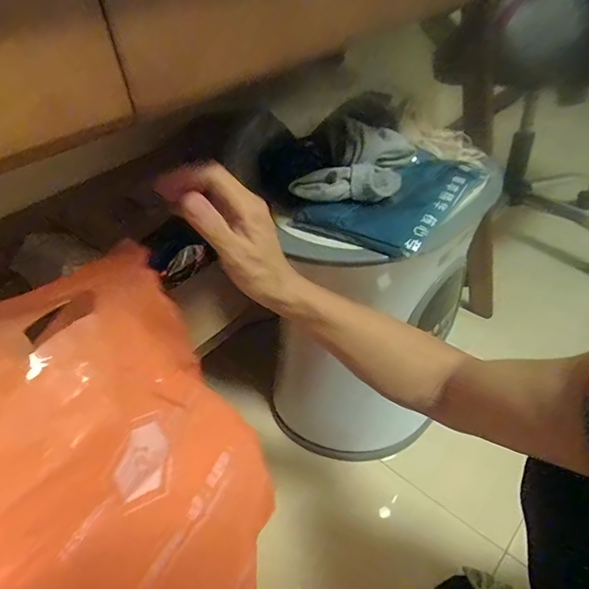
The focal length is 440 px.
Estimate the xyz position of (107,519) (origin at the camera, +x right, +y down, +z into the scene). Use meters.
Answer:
(-0.156, 0.187, 0.364)

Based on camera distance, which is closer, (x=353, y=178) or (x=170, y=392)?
(x=170, y=392)

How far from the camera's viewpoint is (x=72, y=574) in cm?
33.5

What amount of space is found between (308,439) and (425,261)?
1.346ft

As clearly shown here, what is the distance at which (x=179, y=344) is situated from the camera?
0.449m

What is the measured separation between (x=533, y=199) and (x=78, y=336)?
1.379 m

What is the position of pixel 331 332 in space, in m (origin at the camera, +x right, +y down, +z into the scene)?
(0.033, 0.035, 0.393)

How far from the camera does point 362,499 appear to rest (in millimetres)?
743

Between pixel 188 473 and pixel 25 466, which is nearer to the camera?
pixel 25 466

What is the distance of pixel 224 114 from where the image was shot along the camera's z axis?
1.867 ft

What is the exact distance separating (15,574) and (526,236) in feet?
4.874

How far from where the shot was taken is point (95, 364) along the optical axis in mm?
354

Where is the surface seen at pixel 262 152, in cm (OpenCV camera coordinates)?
(-4.3, -18.9, 58.2)

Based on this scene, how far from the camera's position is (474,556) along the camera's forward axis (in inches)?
26.40

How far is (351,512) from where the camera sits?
74.2cm

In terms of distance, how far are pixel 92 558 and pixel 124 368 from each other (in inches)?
5.91

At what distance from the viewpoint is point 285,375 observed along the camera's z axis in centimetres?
77.5

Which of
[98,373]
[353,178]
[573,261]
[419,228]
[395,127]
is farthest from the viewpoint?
[573,261]

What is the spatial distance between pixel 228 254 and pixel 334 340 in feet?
0.444

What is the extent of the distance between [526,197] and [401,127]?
0.754 metres

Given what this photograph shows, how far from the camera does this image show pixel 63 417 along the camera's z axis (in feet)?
1.096

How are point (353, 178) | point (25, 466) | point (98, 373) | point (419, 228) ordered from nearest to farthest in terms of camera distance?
point (25, 466) → point (98, 373) → point (419, 228) → point (353, 178)

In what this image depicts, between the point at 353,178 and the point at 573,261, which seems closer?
the point at 353,178
